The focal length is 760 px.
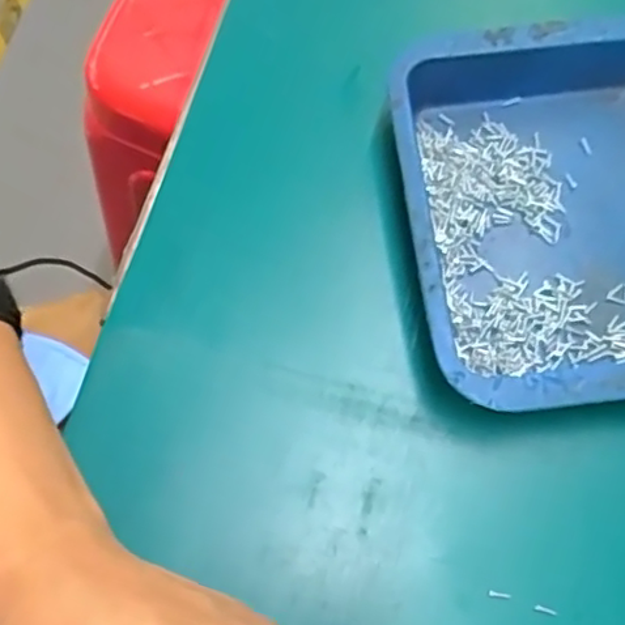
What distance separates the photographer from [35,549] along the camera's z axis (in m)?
0.210

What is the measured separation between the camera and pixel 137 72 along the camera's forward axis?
26.69 inches

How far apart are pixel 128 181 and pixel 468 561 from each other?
1.940 ft

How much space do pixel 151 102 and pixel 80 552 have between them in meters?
0.518

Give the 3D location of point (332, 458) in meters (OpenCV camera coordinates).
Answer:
(0.007, 0.053, 0.273)

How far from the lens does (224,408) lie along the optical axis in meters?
0.281

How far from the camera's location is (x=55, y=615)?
19.7 centimetres

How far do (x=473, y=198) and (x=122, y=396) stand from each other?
15.7 cm

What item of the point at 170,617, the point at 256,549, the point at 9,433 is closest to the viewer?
the point at 170,617

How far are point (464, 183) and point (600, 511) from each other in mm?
137

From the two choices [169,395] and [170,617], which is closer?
[170,617]

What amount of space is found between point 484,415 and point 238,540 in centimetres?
10.2

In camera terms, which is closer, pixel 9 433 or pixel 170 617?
pixel 170 617

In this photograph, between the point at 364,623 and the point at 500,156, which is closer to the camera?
the point at 364,623

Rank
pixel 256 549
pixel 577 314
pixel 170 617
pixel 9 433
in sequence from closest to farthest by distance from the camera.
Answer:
pixel 170 617
pixel 9 433
pixel 256 549
pixel 577 314

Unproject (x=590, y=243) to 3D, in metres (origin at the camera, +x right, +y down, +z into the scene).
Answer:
(0.108, -0.026, 0.302)

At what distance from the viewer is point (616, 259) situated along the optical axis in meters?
0.298

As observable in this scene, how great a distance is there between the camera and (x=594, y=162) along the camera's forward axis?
0.319 metres

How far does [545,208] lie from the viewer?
0.311 m

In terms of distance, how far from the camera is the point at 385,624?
9.82 inches

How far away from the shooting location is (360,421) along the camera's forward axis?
0.279m

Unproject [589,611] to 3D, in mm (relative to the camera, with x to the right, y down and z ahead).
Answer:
(95, 103, 251)

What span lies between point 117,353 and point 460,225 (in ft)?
0.464
